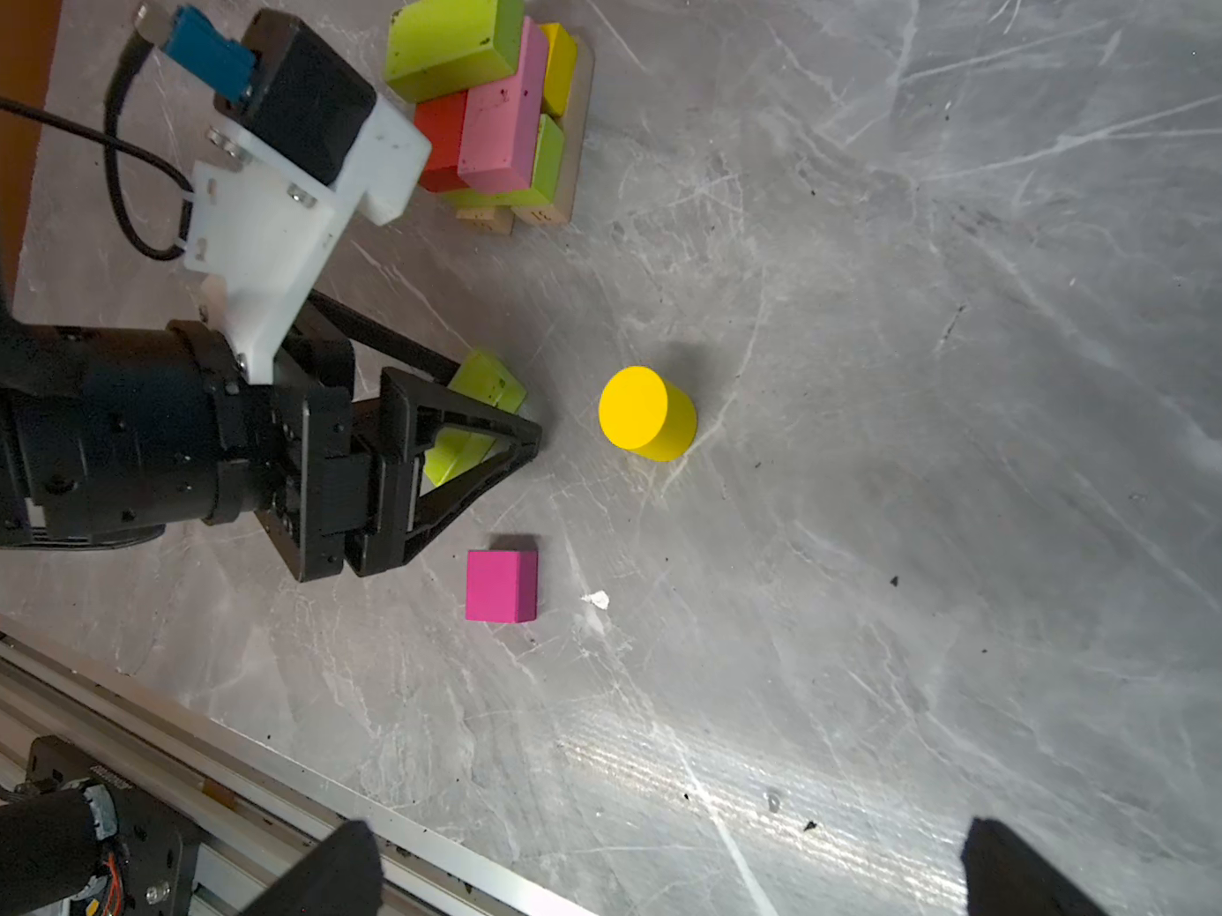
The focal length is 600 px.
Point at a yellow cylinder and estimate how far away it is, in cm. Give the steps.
Pixel: (650, 420)
Opposite edges: (605, 388), (689, 444)
Apparent size = √((689 - 605)² + (444 - 388)²) = 101 px
Physical size ≈ 3.9 cm
Distance = focal length × physical size / apparent size = 600 × 3.9 / 101 = 23.2 cm
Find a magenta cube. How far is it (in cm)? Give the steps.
Pixel: (497, 570)
Opposite edges: (467, 587), (536, 587)
Apparent size = 536 - 467 = 69 px
Physical size ≈ 3.2 cm
Distance = focal length × physical size / apparent size = 600 × 3.2 / 69 = 27.8 cm
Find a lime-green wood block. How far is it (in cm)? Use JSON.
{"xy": [550, 141], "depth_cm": 26.1}
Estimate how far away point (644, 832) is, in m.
0.24
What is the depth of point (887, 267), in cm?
22.1
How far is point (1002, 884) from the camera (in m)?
0.08
